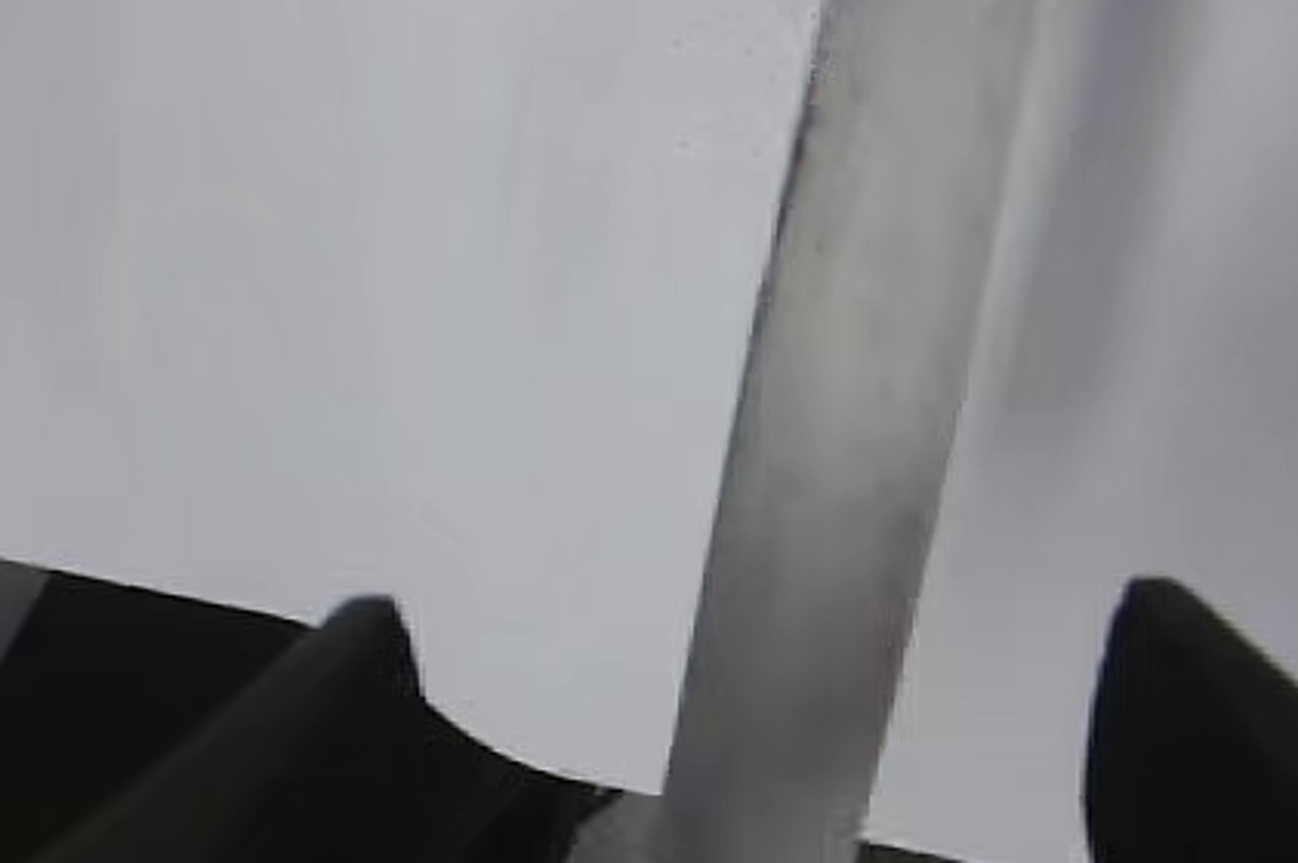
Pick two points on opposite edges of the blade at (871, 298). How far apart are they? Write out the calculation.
Real size ≈ 1.8 cm
Endpoints: (767, 276), (975, 321)
Size in the image = √((975 - 767)² + (321 - 276)²) = 213 px
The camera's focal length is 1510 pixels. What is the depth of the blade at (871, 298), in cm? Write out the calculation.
Depth = focal length · real size / size in the image = 1510 · 1.8 / 213 = 12.8 cm
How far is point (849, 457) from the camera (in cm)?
12.4
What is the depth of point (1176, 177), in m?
0.26
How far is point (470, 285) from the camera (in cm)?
27.6
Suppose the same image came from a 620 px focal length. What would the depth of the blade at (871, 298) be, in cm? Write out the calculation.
Depth = focal length · real size / size in the image = 620 · 1.8 / 213 = 5.2 cm
